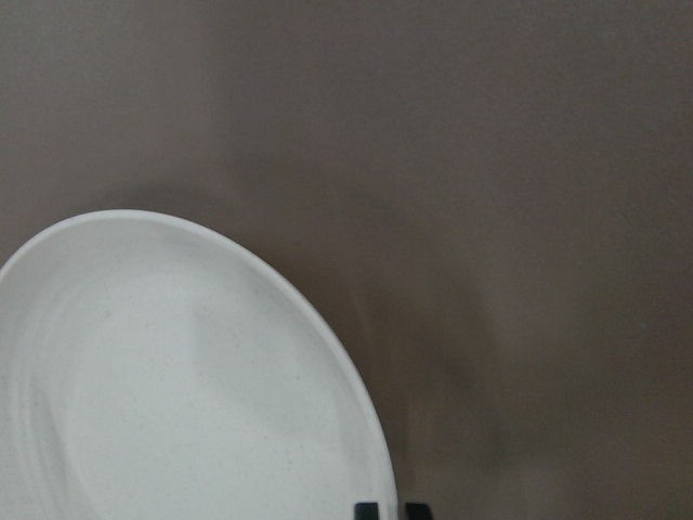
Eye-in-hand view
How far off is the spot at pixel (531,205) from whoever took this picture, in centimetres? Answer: It's about 14.9 centimetres away.
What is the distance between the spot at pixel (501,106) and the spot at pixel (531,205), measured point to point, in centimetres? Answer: approx 3.1 centimetres
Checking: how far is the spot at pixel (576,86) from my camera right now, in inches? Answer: That's 5.5 inches.
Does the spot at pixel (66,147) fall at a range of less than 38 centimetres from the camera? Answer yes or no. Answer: Yes
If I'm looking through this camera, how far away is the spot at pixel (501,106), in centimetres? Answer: The camera is 14.8 centimetres from the spot at pixel (501,106).
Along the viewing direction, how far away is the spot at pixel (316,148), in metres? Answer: Somewhere near 0.171 metres.
